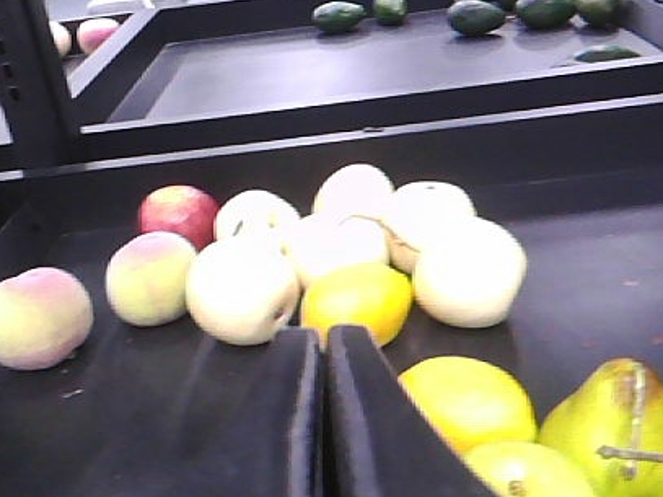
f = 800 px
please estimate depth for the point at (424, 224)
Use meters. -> 0.645 m.
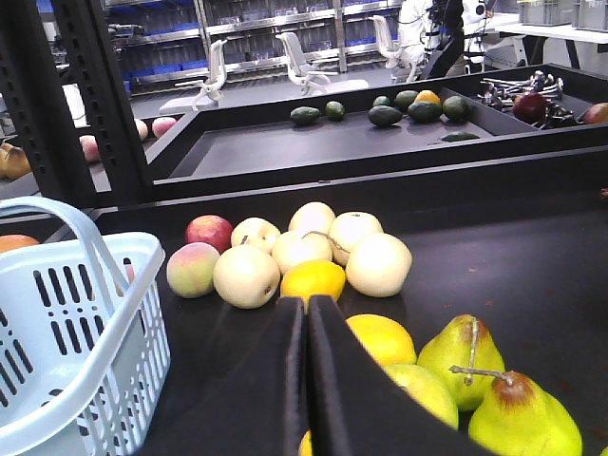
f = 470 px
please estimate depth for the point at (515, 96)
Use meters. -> 1.339 m.
